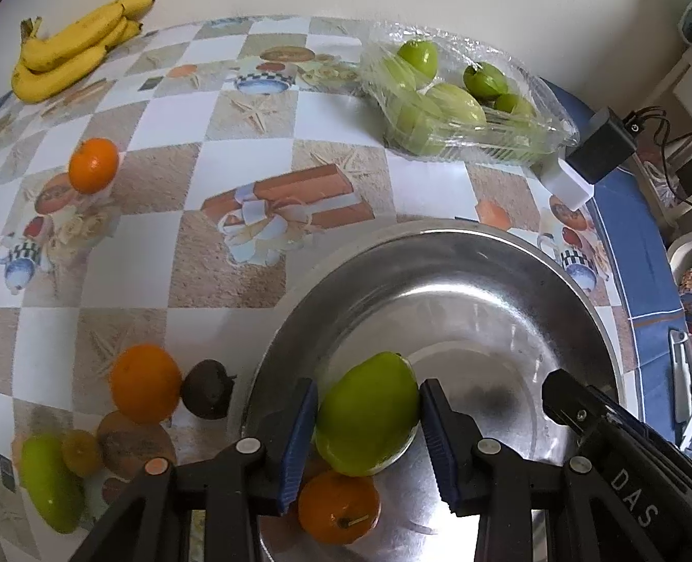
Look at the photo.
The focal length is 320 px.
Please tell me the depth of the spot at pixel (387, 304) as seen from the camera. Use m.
about 0.167 m
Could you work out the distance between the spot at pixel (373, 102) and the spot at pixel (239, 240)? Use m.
about 0.166 m
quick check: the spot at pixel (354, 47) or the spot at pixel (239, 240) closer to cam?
the spot at pixel (239, 240)
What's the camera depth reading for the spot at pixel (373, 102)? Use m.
about 0.237 m
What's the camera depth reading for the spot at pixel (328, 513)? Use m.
about 0.104 m
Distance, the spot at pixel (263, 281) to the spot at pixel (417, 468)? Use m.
about 0.129 m
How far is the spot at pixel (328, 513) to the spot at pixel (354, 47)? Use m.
about 0.384 m
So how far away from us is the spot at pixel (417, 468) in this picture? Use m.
about 0.141 m
